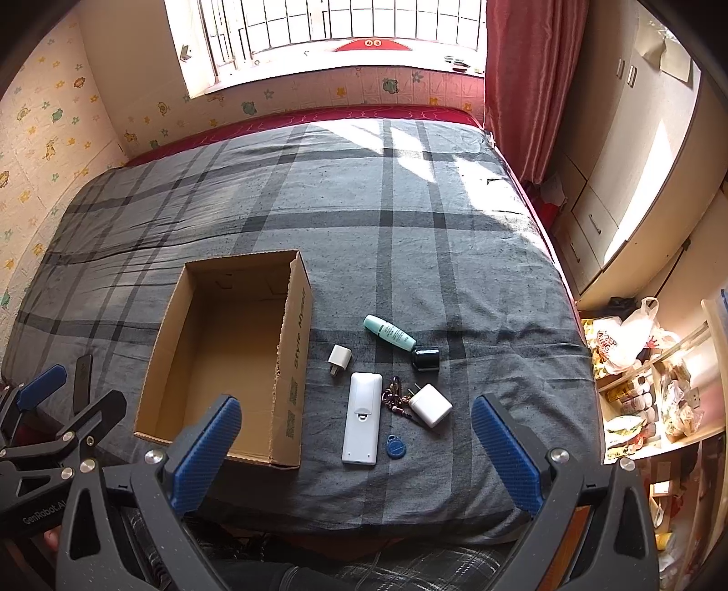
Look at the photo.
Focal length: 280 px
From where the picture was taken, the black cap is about 0.391 meters away.
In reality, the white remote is 0.045 meters wide.
